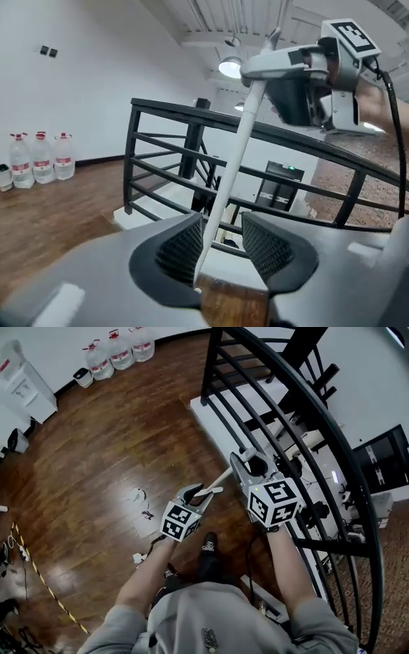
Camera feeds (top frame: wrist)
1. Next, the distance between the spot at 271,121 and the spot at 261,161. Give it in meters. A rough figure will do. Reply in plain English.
The 3D distance between the spot at 271,121 and the spot at 261,161 comes to 2.0m.
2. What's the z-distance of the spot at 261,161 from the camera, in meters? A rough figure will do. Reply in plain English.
From the look of it, the spot at 261,161 is 5.6m from the camera.
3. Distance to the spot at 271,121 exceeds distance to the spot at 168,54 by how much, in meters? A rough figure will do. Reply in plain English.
Seen from the camera, the spot at 271,121 lies further off than the spot at 168,54 by about 3.1m.
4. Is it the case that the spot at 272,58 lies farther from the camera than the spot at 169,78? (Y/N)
N.
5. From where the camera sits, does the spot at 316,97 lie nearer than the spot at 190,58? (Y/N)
Y.
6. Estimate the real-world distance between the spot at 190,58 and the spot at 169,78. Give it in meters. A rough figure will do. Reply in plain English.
The spot at 190,58 and the spot at 169,78 sit about 1.0m from each other.
